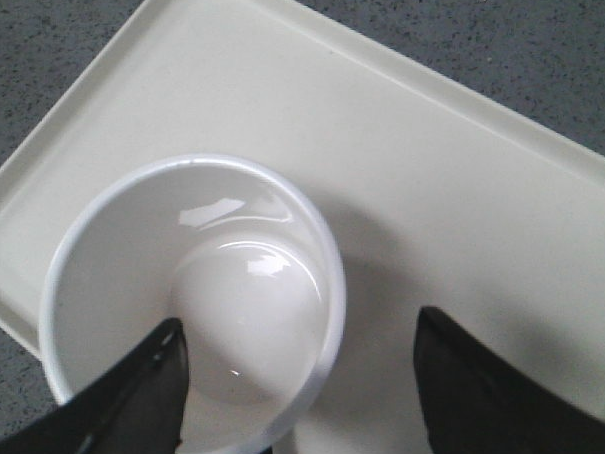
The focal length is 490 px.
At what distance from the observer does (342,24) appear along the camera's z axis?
0.276 metres

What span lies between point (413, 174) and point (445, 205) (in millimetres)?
22

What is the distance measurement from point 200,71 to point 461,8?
0.149 metres

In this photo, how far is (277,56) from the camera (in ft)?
0.892

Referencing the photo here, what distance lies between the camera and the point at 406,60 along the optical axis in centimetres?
25.4

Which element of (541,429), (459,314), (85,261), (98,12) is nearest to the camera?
(541,429)

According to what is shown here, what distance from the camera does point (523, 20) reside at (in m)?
0.267

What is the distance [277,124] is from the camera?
261 millimetres

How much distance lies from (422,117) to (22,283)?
21.9 cm

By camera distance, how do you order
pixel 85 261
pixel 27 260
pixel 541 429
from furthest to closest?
pixel 27 260 > pixel 85 261 > pixel 541 429

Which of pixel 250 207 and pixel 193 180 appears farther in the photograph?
pixel 250 207

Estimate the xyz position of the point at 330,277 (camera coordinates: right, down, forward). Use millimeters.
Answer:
(8, 15, 146)

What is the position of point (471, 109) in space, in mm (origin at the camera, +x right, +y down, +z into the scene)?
(85, -59, 250)

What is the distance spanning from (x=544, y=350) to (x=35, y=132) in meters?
0.268

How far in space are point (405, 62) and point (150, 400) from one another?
21.8 cm

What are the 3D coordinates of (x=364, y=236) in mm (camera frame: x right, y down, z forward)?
(30, 5, 241)

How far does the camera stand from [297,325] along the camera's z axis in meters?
0.231

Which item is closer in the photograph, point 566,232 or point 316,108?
point 566,232

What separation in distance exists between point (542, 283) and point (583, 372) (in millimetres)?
40

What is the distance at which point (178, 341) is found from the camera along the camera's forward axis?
0.335ft

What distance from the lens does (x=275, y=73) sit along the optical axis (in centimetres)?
26.9

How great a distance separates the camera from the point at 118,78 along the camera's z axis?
274 mm
